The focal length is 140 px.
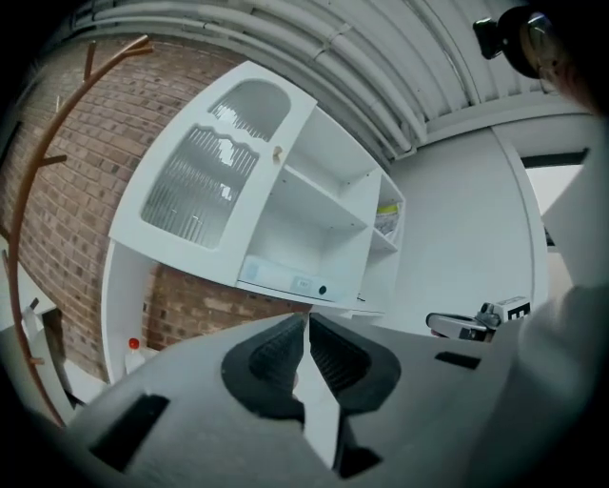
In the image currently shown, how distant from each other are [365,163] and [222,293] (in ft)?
2.872

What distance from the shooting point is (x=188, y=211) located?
9.54 inches

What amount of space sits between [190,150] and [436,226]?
133.1 cm

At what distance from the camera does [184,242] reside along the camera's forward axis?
23.5 centimetres

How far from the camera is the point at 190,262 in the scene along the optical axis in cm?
24.0

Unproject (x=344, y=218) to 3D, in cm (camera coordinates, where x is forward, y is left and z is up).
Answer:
(54.1, -15.4, 9.3)

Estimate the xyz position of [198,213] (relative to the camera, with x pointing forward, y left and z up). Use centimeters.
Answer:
(25.2, 21.9, 5.9)

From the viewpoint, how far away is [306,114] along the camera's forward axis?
373mm

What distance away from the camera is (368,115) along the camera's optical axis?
0.853m

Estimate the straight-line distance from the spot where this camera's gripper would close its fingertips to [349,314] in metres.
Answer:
0.454

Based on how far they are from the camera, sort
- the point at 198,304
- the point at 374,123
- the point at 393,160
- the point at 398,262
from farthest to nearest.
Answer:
the point at 393,160 > the point at 374,123 > the point at 398,262 > the point at 198,304

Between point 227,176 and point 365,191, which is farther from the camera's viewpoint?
point 365,191

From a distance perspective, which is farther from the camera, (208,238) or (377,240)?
(377,240)

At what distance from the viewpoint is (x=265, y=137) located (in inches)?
12.39

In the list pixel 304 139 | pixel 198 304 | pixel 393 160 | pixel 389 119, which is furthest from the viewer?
pixel 393 160

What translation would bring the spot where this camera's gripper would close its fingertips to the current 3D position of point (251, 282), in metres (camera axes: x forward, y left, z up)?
(0.201, 0.131, -0.038)

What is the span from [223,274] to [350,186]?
2.360 ft

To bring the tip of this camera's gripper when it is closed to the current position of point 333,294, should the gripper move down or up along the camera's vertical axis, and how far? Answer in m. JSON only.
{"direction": "down", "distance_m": 0.105}

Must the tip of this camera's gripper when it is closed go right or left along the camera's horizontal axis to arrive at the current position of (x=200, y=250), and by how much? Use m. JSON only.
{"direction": "left", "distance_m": 0.217}

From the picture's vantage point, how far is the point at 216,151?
10.31 inches

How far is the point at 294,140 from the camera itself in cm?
35.1

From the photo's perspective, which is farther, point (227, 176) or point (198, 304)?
point (198, 304)

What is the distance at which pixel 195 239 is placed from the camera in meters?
0.250

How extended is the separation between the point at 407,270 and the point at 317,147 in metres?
0.983

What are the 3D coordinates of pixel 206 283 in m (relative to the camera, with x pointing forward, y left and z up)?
(0.515, 0.411, -0.169)

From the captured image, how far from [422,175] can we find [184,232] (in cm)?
160.2

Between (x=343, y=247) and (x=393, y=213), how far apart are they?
0.388 m
